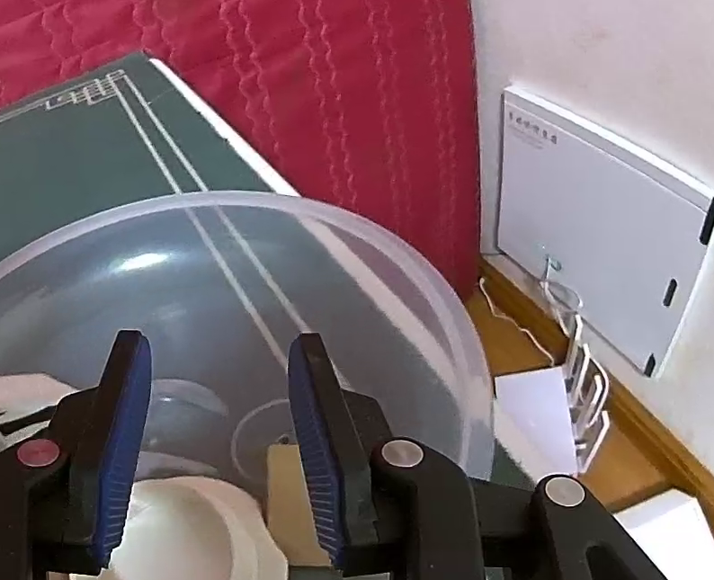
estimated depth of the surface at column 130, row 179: 33 centimeters
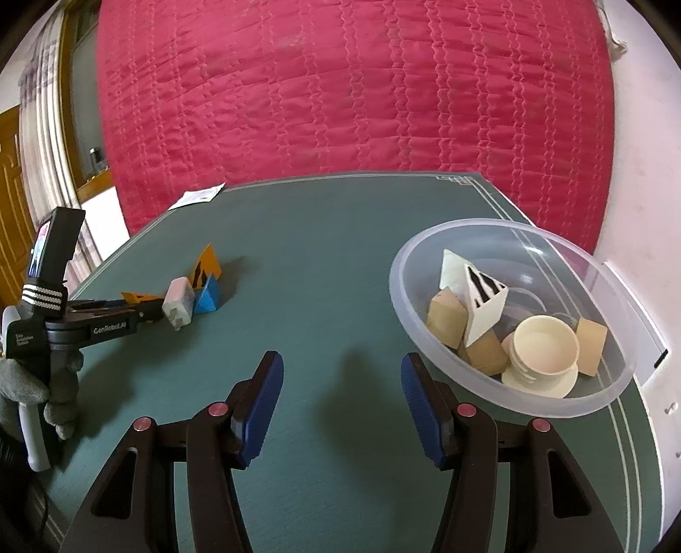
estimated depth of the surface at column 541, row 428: 6 centimeters
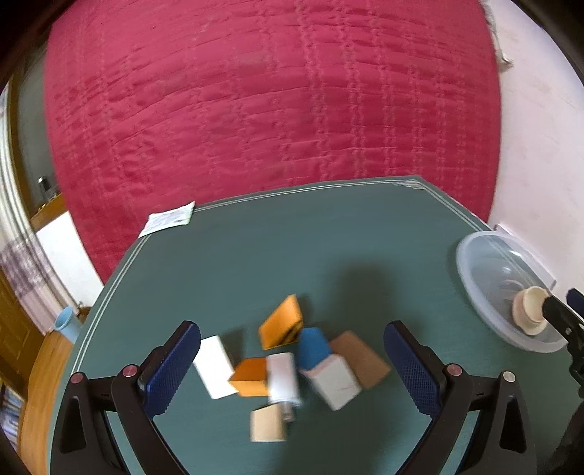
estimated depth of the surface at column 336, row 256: 31 centimeters
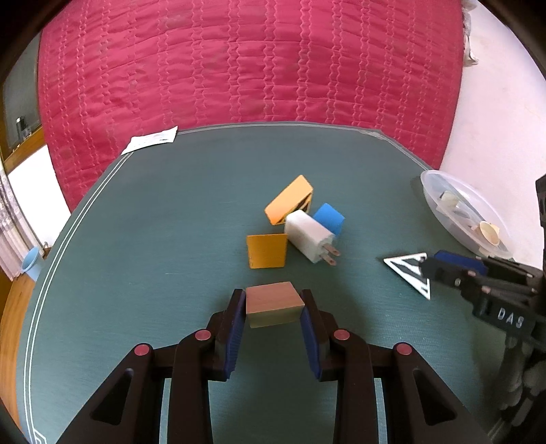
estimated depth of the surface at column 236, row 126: 48 centimeters
